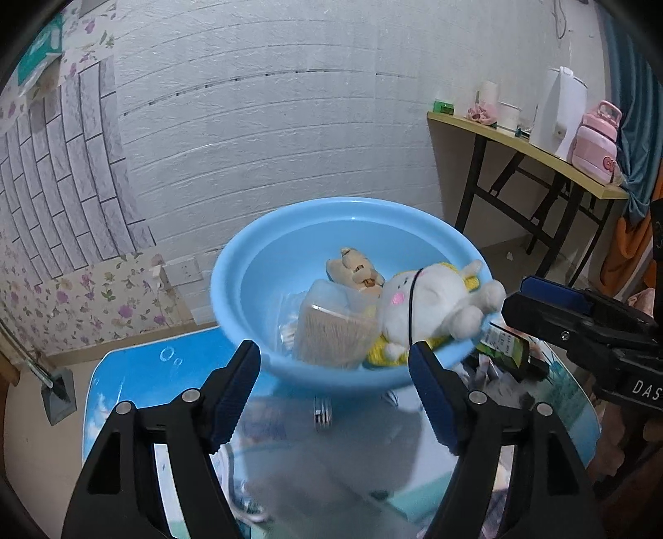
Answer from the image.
Query: Tell me the distance from the viewpoint to point (481, 250). (Unit: mm) Answer in JSON.
Result: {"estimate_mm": 1236}
Query: What depth does the camera see point (505, 137) at? (Unit: mm) Answer in JSON.
Result: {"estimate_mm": 433}
Query: Which object has the greater depth, point (357, 173) or point (337, 438)? Answer in JSON.
Result: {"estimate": "point (357, 173)"}
